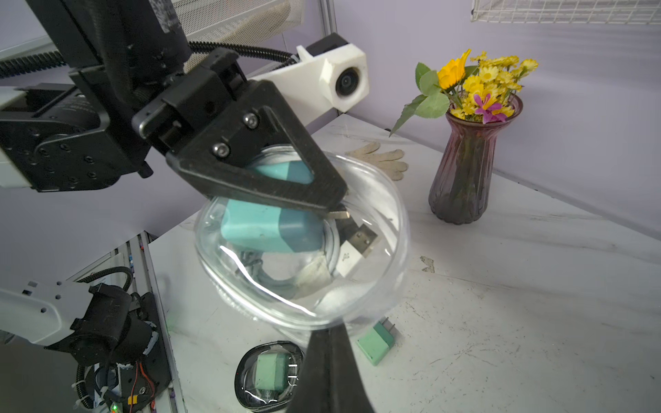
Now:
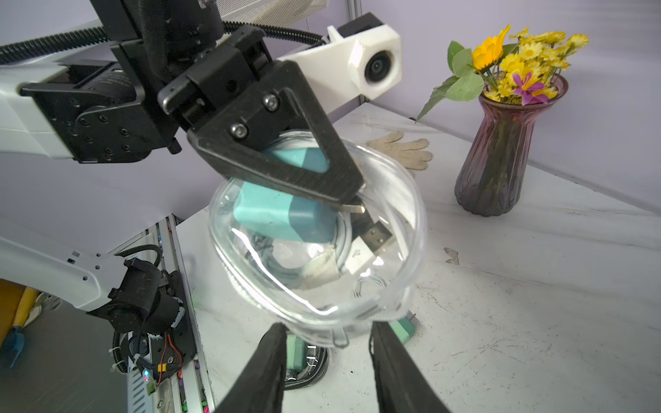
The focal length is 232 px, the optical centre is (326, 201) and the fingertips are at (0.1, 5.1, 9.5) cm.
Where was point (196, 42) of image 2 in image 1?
[161, 66]
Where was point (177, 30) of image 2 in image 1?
[140, 55]
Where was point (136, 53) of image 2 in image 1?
[98, 80]
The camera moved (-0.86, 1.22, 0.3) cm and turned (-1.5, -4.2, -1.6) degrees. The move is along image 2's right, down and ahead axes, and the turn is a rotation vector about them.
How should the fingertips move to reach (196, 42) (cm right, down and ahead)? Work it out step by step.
Same point in image 1: (161, 66)
Lens distortion: small, but non-square pixels can throw off triangulation
Depth ≈ 16.1 cm
Right of the camera ≈ -9.0 cm
Down from the camera ≈ -10.3 cm
From the fingertips = (right, down, depth) - fingertips = (-9.0, -10.3, 16.1) - (0.1, 5.1, 9.5) = (-9.1, -15.4, 6.6) cm
Would closing now pinch that exact spot? no
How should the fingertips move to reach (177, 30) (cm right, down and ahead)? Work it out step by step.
Same point in image 1: (140, 55)
Lens distortion: small, but non-square pixels can throw off triangulation
Depth ≈ 15.1 cm
Right of the camera ≈ -9.7 cm
Down from the camera ≈ -10.4 cm
From the fingertips = (right, down, depth) - fingertips = (-9.7, -10.4, 15.1) - (0.1, 5.1, 9.5) = (-9.8, -15.5, 5.6) cm
Would closing now pinch that exact spot? no
